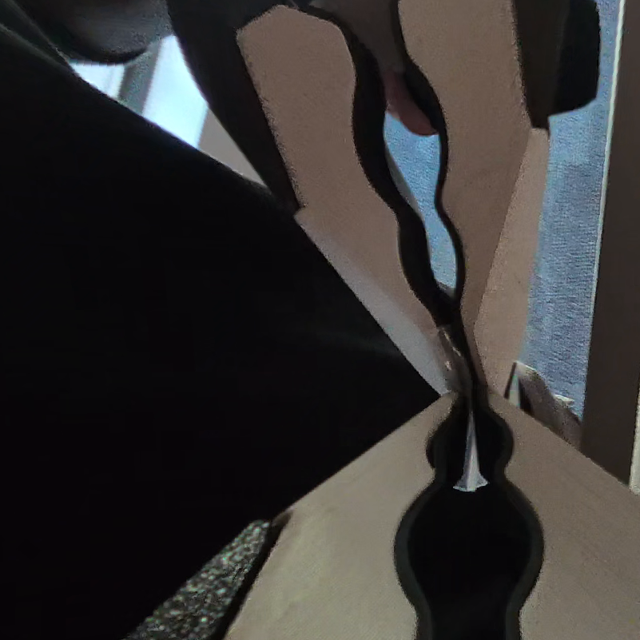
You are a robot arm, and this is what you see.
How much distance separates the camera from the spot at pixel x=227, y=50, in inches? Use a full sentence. The spot at pixel x=227, y=50 has a depth from the camera of 6.7 inches.
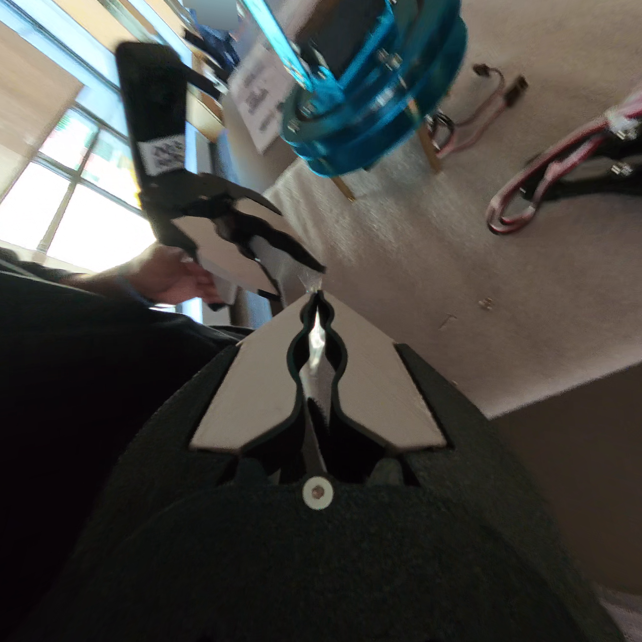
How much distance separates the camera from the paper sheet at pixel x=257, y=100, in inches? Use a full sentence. The paper sheet at pixel x=257, y=100 has a depth from the camera of 18.2 inches.
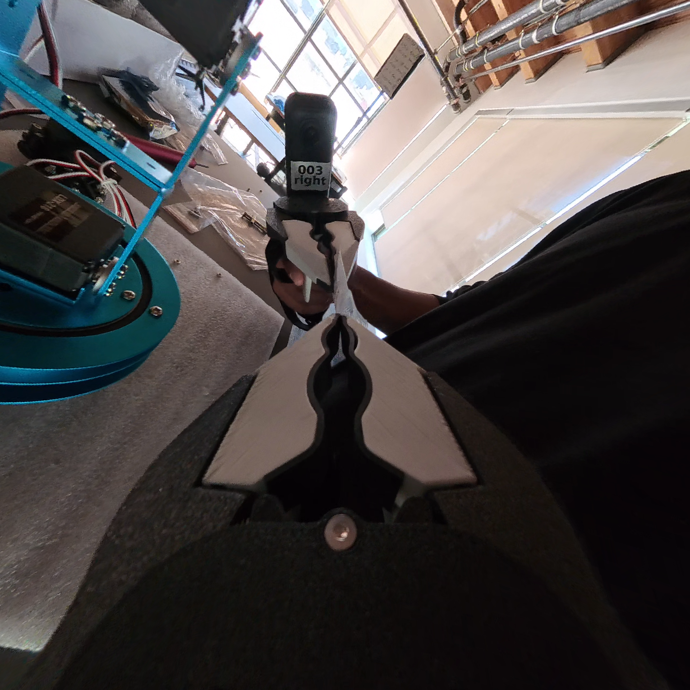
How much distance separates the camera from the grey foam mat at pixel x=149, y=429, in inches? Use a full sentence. The grey foam mat at pixel x=149, y=429 has a depth from the camera of 7.6 inches.
